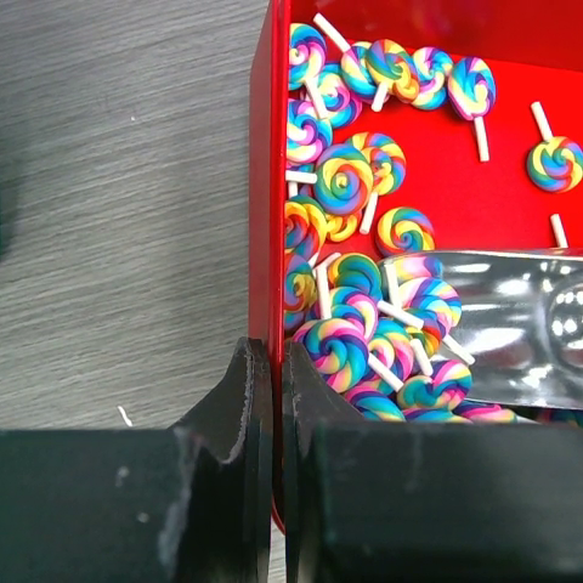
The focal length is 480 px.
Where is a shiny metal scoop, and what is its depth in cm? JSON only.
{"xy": [566, 328], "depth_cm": 16.4}
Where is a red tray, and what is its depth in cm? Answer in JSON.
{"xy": [576, 57], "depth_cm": 21.1}
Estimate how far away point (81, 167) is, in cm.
23.6
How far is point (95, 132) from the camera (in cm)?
23.9
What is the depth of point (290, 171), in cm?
18.0
